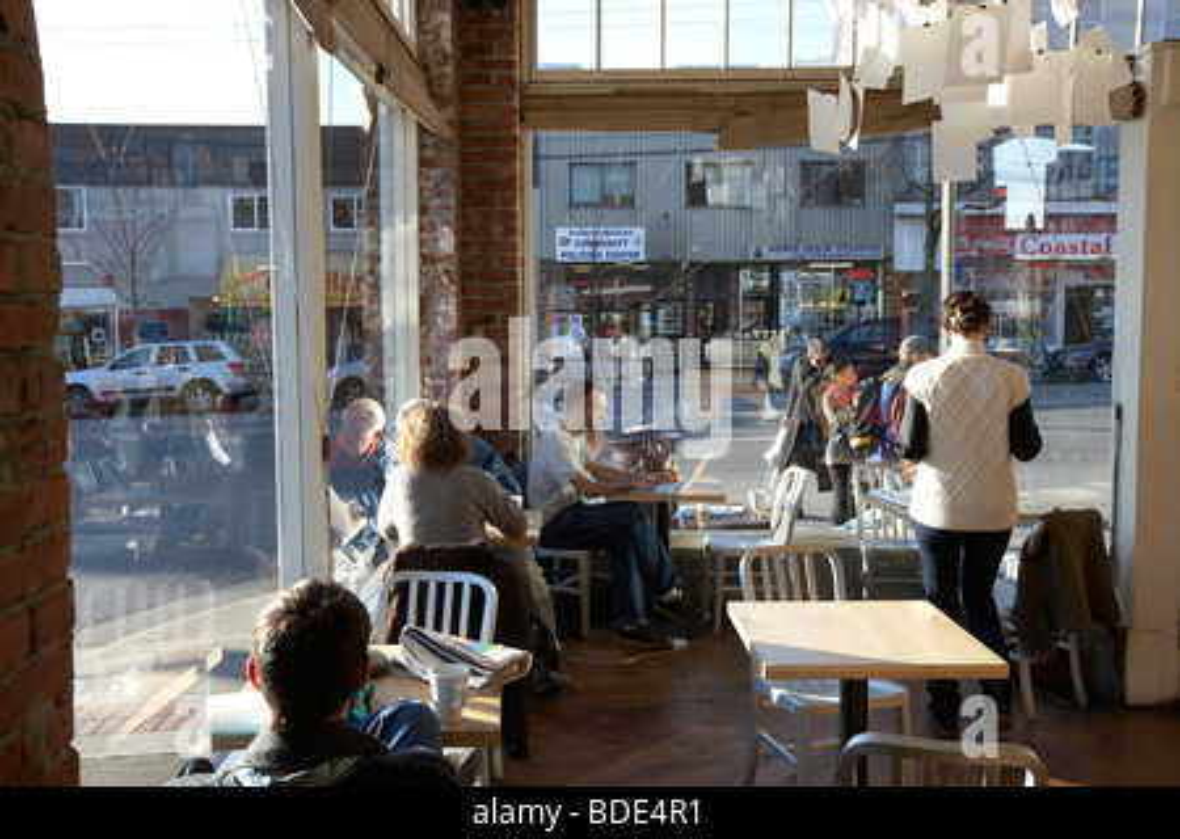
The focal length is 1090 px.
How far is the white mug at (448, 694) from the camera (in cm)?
239.6
